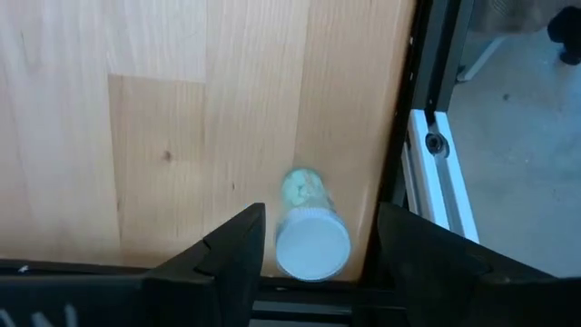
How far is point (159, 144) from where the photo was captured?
0.151 metres

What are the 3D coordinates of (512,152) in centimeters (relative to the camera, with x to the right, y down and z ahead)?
(70.0, -4.5, 92.8)

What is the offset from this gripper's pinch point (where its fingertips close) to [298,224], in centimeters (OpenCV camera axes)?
(-0.8, 0.1, -1.0)

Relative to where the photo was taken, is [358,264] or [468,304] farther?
[358,264]

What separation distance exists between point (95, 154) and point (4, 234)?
7.4cm

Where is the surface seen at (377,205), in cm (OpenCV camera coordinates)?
(4.8, 2.3, 16.7)

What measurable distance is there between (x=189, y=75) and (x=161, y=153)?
4.3 centimetres

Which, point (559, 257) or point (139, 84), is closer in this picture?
point (139, 84)

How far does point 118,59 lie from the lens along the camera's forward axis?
139 mm

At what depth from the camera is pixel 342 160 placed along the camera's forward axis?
158mm

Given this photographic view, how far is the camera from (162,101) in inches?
5.71

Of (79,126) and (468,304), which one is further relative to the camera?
(79,126)

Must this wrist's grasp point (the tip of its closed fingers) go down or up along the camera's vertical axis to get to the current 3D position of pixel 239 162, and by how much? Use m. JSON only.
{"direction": "up", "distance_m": 0.021}

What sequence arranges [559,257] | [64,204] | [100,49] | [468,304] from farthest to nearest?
[559,257]
[64,204]
[100,49]
[468,304]

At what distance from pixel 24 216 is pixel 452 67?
0.782 feet

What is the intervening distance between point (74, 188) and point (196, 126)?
0.248 ft

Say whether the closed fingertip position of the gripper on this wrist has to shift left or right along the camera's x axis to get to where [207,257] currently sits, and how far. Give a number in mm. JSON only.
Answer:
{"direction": "left", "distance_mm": 29}

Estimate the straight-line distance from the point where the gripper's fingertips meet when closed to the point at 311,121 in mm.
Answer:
59

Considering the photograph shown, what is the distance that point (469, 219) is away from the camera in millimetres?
122

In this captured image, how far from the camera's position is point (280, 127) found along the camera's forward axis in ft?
0.496

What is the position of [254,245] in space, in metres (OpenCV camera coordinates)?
(-0.012, 0.024, 0.088)

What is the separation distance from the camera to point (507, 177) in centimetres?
95.5

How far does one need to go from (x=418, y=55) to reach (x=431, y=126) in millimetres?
35

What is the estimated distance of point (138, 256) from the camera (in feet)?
0.556

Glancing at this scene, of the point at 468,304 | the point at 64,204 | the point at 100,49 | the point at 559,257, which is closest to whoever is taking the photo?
the point at 468,304

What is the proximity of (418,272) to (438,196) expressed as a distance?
63mm

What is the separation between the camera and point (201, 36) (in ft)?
0.450
